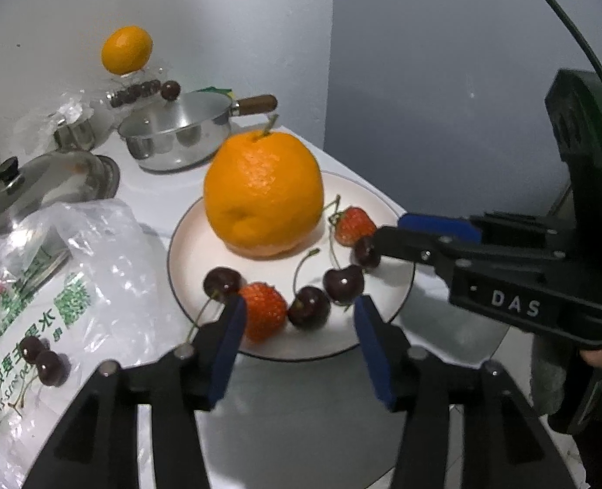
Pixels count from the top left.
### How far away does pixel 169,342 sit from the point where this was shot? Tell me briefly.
About 13.5 centimetres.

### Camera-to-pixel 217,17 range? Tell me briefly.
41.7 centimetres, roughly.

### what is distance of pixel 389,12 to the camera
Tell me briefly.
28.6 centimetres or so.

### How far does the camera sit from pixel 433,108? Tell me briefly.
About 33.2 centimetres.

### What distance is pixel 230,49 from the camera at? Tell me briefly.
49.2 centimetres or so.

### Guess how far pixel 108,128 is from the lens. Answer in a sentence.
Pixel 108,128 sits about 42.4 centimetres away.

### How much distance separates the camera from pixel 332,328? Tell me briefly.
Looks like 17.0 centimetres.

